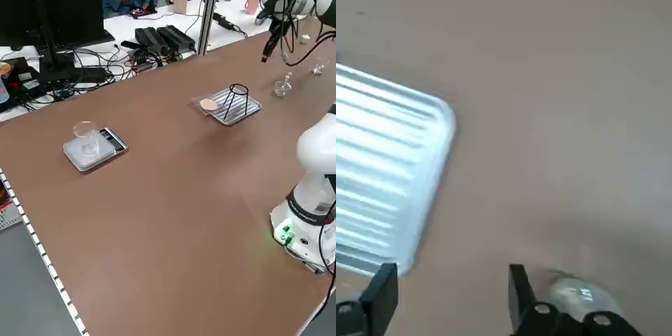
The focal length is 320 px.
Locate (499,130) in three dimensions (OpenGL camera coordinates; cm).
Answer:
(-0.6, 4.0, -34.0)

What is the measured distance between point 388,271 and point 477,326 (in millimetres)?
260

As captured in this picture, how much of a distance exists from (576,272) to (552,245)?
0.141ft

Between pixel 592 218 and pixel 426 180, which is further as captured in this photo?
pixel 592 218

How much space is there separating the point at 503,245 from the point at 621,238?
0.13 meters

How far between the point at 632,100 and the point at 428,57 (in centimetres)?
22.2

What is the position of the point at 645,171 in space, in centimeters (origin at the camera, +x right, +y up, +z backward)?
(15.5, -0.4, -36.6)

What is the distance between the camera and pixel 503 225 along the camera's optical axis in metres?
0.35

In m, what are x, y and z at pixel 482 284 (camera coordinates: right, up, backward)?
(-0.024, -0.130, -0.349)

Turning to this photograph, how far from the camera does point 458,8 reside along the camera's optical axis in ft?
1.07

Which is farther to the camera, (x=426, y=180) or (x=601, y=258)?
(x=601, y=258)

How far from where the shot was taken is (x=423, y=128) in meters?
0.33

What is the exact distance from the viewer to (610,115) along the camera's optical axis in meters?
0.36

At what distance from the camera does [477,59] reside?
33.2cm

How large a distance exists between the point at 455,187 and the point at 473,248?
71 mm

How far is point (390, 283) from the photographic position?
0.427ft

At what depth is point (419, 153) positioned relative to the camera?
0.33m

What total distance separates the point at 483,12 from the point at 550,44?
0.08 meters

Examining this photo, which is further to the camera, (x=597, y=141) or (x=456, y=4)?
(x=597, y=141)

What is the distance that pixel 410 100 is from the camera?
0.32 meters

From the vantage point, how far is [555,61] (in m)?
0.34
